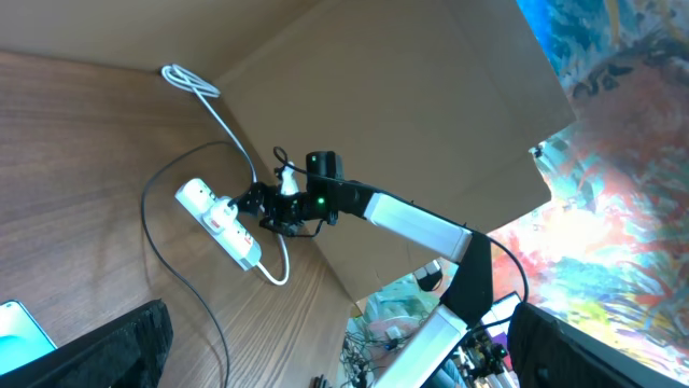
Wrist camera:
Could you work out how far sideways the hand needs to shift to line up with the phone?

Left by 30.2 cm

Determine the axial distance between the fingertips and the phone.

Roughly 16.1 cm

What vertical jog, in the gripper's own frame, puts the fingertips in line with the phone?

Down by 20.0 cm

